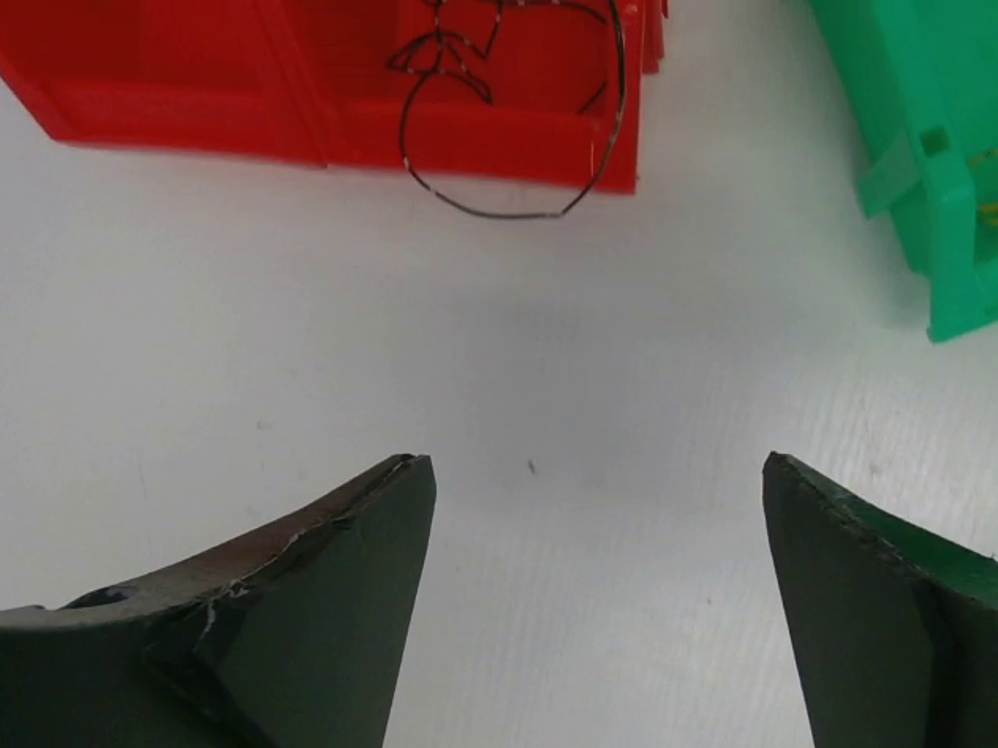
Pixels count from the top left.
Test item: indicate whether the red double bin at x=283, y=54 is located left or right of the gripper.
left
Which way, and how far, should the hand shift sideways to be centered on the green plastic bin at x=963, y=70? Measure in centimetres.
right 13.0 cm
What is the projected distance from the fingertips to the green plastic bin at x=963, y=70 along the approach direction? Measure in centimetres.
15.8 cm
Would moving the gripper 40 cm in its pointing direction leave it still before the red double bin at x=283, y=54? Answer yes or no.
no
